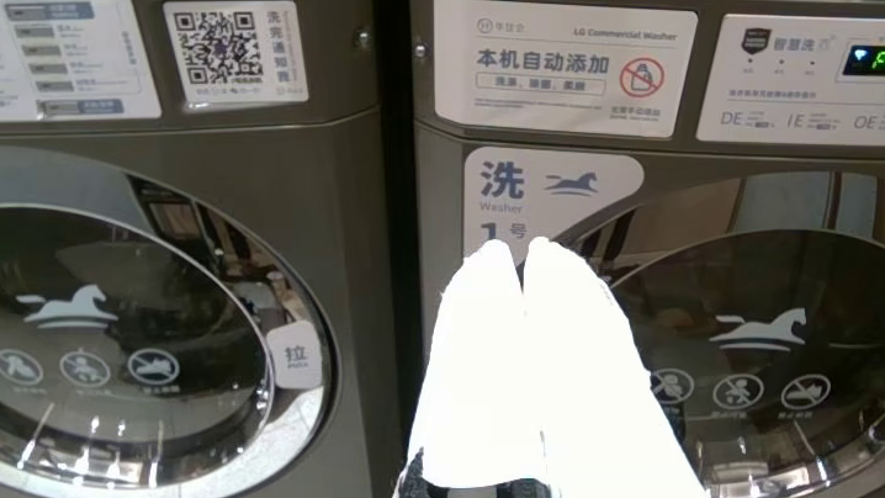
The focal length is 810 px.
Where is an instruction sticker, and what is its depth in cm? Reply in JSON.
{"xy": [546, 67], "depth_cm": 62.2}
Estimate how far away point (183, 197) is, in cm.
73.4
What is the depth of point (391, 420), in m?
1.004
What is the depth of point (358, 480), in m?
1.058
